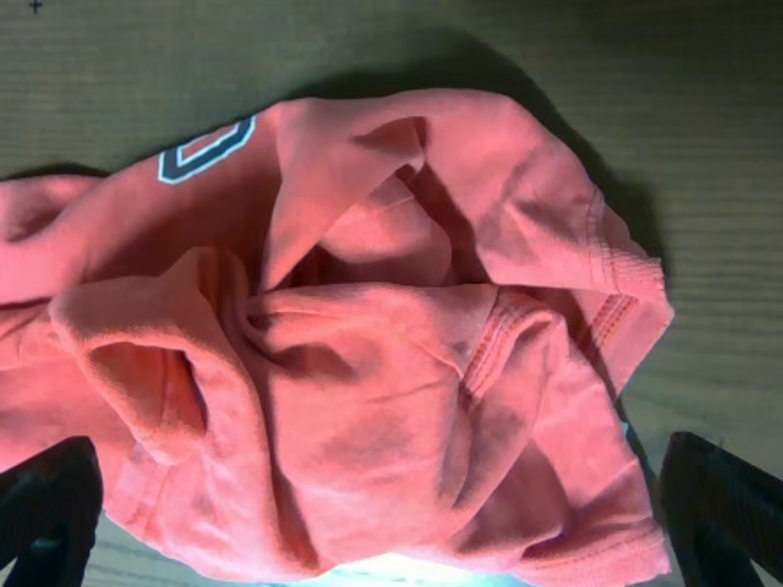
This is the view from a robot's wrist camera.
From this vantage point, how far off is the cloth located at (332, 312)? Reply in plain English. Close to 178 mm.
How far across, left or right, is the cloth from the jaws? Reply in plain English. I'd say 14 mm to the left.
